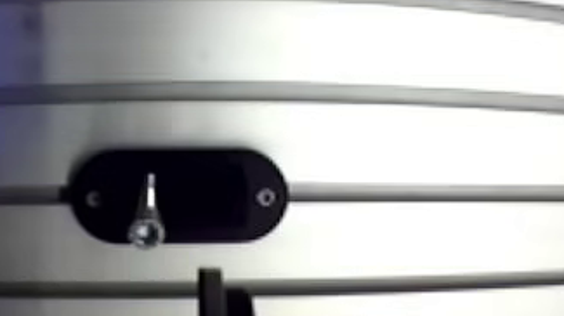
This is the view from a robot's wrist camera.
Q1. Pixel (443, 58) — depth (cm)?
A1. 33.5 centimetres

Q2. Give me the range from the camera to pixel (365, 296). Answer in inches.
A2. 13.8 inches

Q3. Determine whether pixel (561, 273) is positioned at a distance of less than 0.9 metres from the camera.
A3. yes

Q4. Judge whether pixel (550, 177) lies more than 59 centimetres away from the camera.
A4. no

